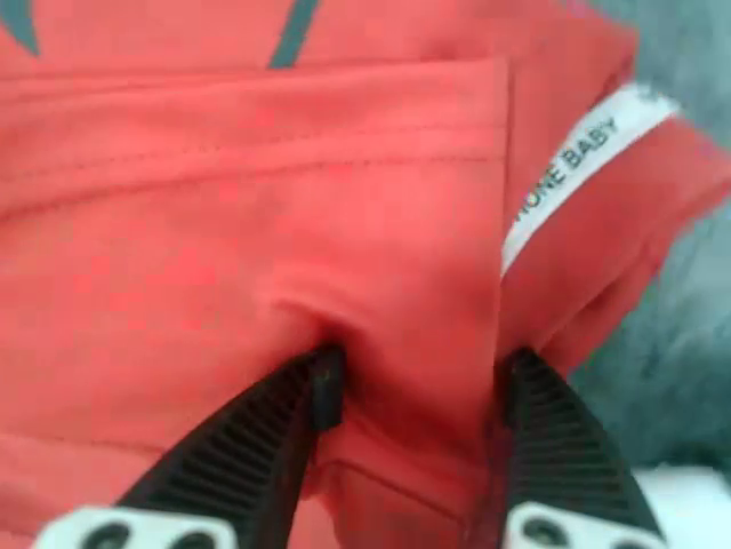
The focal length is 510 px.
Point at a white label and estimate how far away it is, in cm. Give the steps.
Pixel: (585, 145)
Edge pixels: (512, 226), (654, 93)
Span in pixels = √((654 − 512)² + (226 − 93)²) = 195 px
True span ≈ 4.1 cm
Distance from the camera = focal length × true span ÷ span in pixels = 510 × 4.1 ÷ 195 = 10.7 cm
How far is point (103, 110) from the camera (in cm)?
10.4
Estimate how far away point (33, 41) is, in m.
0.102
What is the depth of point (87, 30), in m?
0.102
